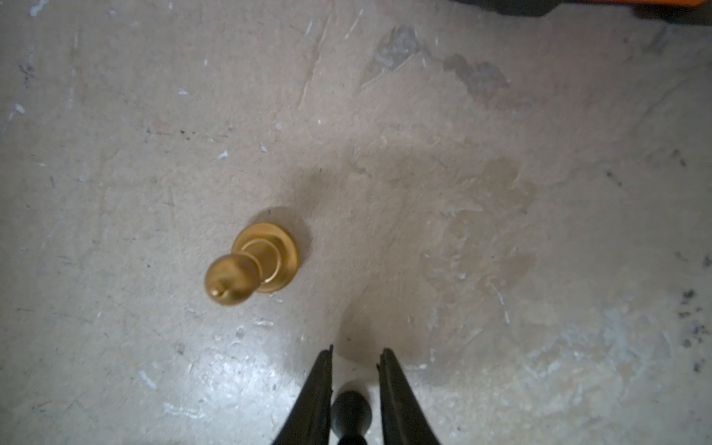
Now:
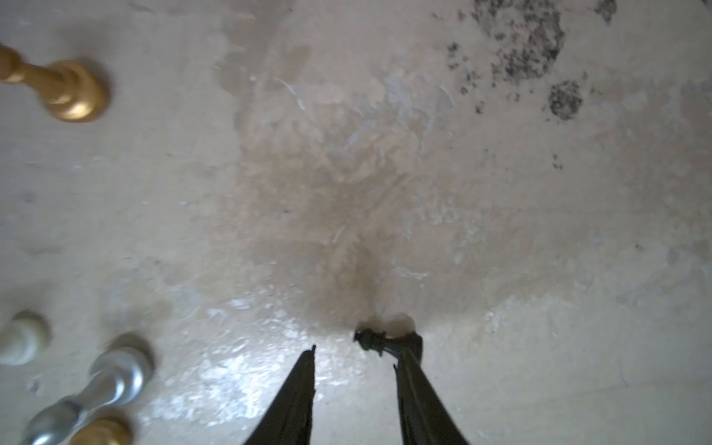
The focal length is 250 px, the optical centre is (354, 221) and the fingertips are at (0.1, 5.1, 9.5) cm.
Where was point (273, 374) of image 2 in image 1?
out of view
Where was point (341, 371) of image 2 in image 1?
out of view
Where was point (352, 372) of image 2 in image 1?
out of view
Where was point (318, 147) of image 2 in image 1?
[513, 368]
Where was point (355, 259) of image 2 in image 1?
out of view
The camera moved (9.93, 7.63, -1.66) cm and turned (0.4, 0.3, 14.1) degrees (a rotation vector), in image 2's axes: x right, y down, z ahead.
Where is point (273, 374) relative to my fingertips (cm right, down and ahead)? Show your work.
Same point in image 1: out of view, so can't triangulate
Estimated depth ≈ 12.9 cm
Right of the camera ≈ -4.2 cm
Down from the camera ≈ 7.3 cm
Offset = (right, down, depth) - fingertips = (-4.2, 7.3, 12.9) - (0.1, 5.1, 9.5) = (-4.3, 2.2, 3.4) cm
Would the fingertips close on that exact spot? no
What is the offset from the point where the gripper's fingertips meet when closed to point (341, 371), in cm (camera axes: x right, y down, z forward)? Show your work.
Same point in image 1: out of view, so can't triangulate
Estimated depth ≈ 13.1 cm
Right of the camera ≈ -0.7 cm
Down from the camera ≈ 7.3 cm
Offset = (right, down, depth) - fingertips = (-0.7, 7.3, 13.1) - (0.1, 5.1, 9.5) = (-0.8, 2.2, 3.6) cm
Would the fingertips close on that exact spot? no
